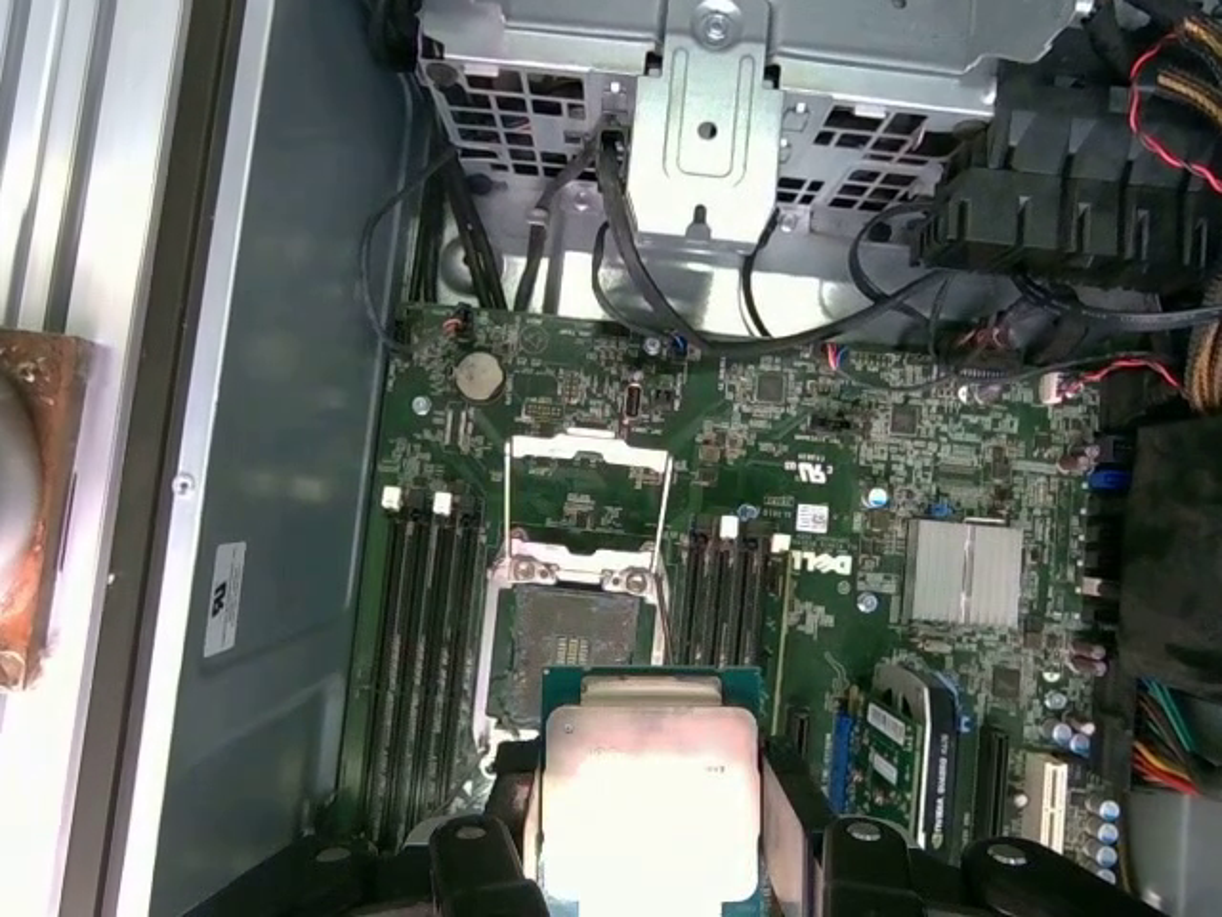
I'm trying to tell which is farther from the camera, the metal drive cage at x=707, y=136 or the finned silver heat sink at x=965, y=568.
I think the finned silver heat sink.
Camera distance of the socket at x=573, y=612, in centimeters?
31.2 centimeters.
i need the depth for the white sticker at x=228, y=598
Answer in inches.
8.2 inches, roughly.
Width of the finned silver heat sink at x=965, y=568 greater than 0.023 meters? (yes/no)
yes
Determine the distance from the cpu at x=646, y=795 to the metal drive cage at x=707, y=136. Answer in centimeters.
Best guess: 20.0 centimeters.
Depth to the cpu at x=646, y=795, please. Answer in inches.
Approximately 5.9 inches.
